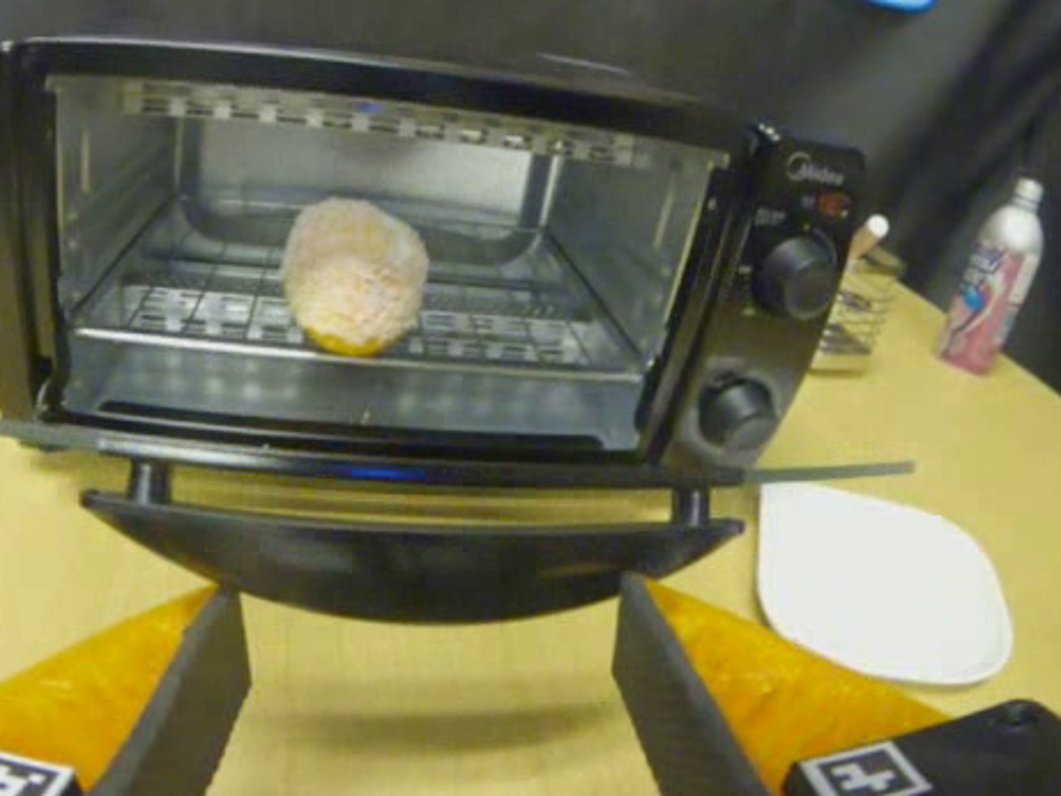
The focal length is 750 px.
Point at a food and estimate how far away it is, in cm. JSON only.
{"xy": [348, 249], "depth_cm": 28.2}
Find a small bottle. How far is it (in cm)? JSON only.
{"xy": [1004, 261], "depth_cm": 49.5}
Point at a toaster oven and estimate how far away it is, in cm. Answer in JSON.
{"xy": [624, 222], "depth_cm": 35.8}
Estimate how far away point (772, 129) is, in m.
0.26
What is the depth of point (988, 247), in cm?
50.5
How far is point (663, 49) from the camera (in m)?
0.70
